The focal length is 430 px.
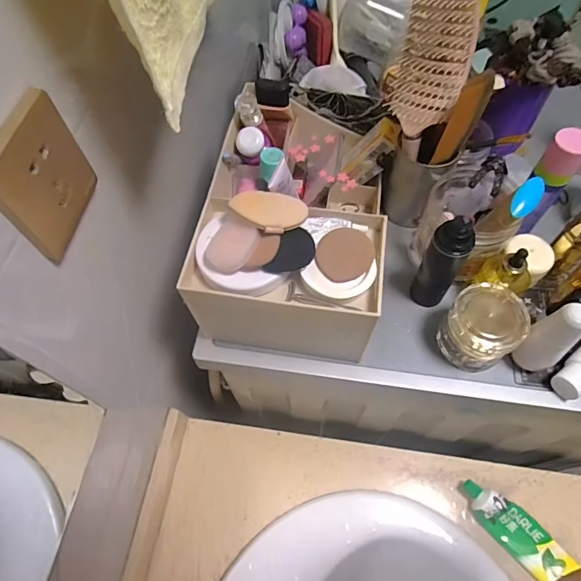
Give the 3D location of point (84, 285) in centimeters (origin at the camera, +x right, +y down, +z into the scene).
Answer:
(-18.3, -0.4, 37.8)

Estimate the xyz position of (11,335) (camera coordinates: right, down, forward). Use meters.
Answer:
(-0.196, 0.032, 0.298)

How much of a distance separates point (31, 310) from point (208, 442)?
0.397 meters

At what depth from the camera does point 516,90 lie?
519 millimetres

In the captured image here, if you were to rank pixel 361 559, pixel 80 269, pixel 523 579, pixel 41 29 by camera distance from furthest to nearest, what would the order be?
pixel 361 559, pixel 523 579, pixel 80 269, pixel 41 29

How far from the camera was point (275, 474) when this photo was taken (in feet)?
2.053

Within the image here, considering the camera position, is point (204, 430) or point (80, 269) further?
point (204, 430)

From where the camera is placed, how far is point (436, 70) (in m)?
0.422

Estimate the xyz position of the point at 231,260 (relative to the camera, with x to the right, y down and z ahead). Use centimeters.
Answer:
(-5.2, -2.6, 37.5)

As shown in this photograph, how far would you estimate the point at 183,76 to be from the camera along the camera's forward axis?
0.365 metres

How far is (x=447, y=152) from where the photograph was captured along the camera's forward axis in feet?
1.501

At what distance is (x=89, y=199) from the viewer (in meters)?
0.360

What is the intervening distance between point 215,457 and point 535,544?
0.449m

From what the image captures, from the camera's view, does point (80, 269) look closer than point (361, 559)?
Yes

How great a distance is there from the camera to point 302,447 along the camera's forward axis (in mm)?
642

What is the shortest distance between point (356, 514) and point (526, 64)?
60.7 centimetres

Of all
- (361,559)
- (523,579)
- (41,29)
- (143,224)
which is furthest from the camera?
(361,559)

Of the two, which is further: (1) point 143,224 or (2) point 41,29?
(1) point 143,224

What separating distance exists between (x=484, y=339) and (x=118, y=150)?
0.402m

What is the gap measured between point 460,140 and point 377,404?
319mm

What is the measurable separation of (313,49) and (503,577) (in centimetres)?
77.4

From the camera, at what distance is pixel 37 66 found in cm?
30.5

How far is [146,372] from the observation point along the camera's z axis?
53.7cm
